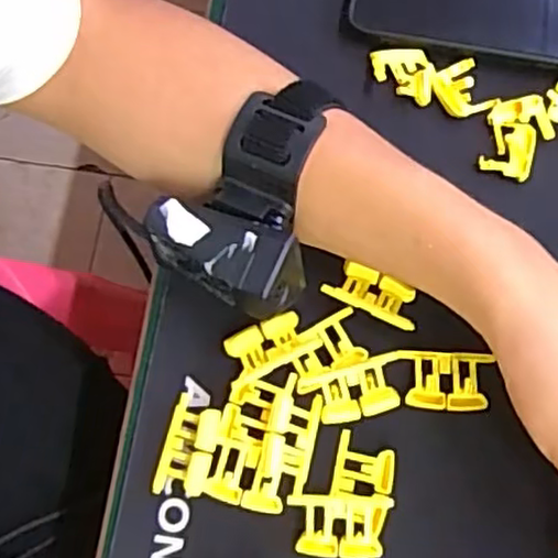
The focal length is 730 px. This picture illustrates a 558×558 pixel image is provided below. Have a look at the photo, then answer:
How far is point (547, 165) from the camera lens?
1.163 ft

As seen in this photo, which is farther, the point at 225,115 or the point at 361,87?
the point at 361,87

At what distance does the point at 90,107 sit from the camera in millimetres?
331

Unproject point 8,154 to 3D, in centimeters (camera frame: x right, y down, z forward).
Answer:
(-42.5, -19.7, 115.9)

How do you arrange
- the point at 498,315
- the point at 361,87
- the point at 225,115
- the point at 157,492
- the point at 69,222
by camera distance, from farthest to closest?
the point at 69,222
the point at 361,87
the point at 157,492
the point at 225,115
the point at 498,315

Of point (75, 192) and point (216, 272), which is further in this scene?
point (75, 192)

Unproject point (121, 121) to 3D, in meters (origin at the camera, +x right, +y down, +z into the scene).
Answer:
(-0.071, -0.071, 0.328)

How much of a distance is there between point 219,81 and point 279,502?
0.608ft

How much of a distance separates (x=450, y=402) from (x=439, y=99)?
151 mm

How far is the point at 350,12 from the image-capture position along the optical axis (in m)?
0.374

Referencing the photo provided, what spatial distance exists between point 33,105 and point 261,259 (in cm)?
13.9

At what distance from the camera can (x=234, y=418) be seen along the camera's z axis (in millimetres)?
339

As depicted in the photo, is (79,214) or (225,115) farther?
(79,214)

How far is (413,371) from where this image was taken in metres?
0.343

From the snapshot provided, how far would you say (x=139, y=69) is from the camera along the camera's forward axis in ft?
1.048

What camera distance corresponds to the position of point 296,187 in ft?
0.995

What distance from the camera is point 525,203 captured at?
13.83 inches

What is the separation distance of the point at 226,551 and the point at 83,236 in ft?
2.880

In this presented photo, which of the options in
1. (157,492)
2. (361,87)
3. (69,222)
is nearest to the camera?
(157,492)

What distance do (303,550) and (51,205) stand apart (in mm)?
934

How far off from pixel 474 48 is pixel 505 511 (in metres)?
0.224

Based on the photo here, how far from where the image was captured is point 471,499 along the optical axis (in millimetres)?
335

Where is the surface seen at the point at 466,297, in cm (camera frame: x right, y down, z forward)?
(7.4, 0.7, 28.9)
